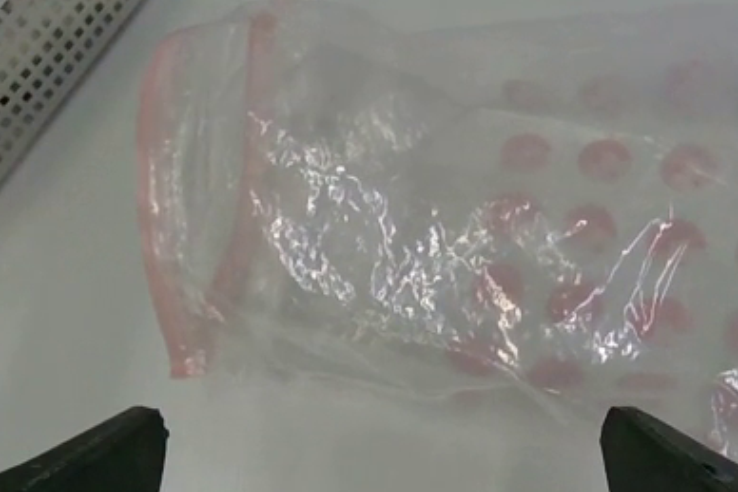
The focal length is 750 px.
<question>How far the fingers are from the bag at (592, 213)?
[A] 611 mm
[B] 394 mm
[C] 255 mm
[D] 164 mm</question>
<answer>C</answer>
